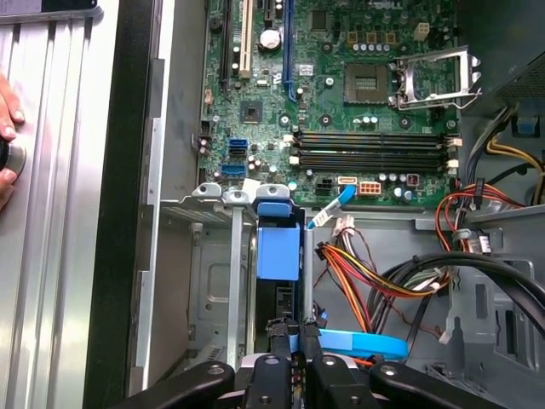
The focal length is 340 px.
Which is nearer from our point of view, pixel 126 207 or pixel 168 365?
pixel 126 207

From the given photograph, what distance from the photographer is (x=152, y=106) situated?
17.2cm

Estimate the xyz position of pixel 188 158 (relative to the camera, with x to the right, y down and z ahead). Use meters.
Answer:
(-0.074, -0.044, 0.297)

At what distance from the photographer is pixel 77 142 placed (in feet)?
1.15

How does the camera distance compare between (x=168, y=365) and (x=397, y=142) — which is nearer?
(x=168, y=365)

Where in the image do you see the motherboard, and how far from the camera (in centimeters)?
(341, 103), 32.9 centimeters

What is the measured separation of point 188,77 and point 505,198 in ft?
0.93

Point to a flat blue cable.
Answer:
(361, 343)

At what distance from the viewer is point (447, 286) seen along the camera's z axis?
0.30 m

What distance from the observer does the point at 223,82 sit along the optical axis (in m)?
0.33

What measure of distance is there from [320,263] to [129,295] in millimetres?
199

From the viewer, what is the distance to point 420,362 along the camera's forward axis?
31.1 cm

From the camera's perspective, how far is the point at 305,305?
0.18m

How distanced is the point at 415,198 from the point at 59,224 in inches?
13.92

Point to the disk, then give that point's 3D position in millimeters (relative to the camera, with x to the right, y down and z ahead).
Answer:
(279, 247), at (4, 20, 173)

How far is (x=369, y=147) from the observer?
1.039ft

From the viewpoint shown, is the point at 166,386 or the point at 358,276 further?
the point at 358,276

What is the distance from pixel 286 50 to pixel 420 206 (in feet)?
0.66

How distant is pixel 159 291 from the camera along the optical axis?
0.23 metres

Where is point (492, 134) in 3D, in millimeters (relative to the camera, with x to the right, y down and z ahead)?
(199, -67, 302)
